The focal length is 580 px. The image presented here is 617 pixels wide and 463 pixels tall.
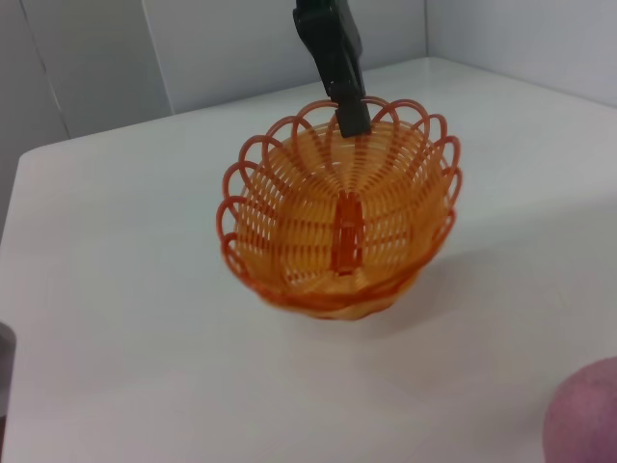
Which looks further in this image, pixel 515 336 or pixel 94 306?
pixel 94 306

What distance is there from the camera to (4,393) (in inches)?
12.97

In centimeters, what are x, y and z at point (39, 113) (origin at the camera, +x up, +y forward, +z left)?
(20.7, 101.7, 47.5)

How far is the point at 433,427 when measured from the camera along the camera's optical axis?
0.263 meters

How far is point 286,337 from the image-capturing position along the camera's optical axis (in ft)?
1.100

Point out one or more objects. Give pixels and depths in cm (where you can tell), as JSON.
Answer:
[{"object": "basket", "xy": [337, 222]}, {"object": "peach", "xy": [585, 416], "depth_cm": 20.6}, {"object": "wall", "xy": [242, 43], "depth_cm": 79.4}]

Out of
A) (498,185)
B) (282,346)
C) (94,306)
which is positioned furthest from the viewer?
(498,185)

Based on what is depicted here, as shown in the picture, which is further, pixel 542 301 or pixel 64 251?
pixel 64 251

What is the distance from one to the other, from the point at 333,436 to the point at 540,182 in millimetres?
289

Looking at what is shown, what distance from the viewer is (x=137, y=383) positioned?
318 millimetres

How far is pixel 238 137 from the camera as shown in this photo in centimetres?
67.7

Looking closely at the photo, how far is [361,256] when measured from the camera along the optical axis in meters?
0.345

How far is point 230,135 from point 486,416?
1.629 feet

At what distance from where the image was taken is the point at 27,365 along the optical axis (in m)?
0.347

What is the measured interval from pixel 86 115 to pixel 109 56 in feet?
0.369

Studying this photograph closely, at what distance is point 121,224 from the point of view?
0.508 metres

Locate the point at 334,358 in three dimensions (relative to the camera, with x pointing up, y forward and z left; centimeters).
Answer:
(-6.7, 31.3, -1.0)

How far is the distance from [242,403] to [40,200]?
1.295 feet
